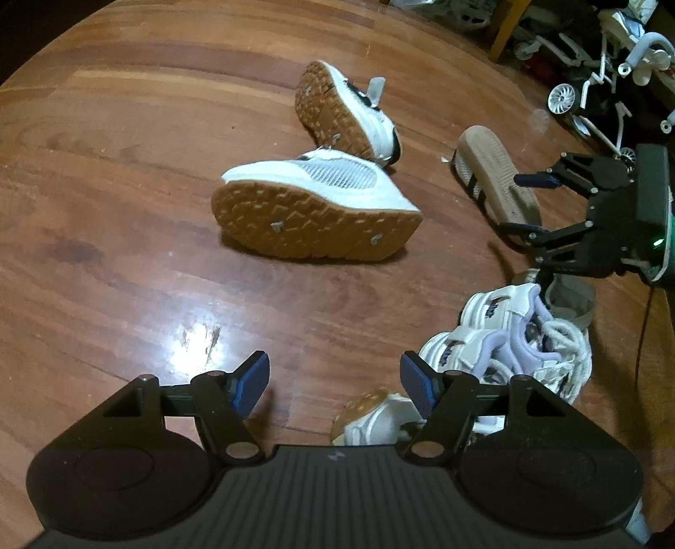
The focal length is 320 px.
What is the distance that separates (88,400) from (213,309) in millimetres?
125

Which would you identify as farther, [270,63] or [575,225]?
[270,63]

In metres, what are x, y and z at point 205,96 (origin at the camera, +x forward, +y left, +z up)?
(0.307, 0.154, 0.220)

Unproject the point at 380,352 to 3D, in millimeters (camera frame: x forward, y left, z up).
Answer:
(247, -36, -57)

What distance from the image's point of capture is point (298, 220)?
0.700 ft

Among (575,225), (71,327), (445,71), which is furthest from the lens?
(445,71)

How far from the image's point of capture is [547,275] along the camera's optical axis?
0.875 ft

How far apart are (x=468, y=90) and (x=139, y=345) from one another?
26.84 inches

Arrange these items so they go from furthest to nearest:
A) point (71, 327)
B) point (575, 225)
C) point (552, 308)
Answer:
point (552, 308) > point (575, 225) > point (71, 327)

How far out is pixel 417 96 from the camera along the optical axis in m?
0.431

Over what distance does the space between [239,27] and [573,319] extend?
644 mm

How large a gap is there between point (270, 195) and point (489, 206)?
0.270 meters

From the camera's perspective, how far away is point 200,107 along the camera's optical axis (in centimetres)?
29.8

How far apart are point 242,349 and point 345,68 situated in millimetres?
431

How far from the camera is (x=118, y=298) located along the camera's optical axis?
0.201 m

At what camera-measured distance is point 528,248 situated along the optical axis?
363 millimetres

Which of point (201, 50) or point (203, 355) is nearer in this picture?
point (203, 355)

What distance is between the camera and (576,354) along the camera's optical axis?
20.6cm

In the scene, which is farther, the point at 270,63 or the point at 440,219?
the point at 270,63

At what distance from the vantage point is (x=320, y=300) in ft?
0.821

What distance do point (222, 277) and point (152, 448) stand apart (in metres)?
0.190

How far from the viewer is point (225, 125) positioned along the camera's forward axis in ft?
0.971

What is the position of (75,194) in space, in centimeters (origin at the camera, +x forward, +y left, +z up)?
(21.7, 24.8, 8.3)
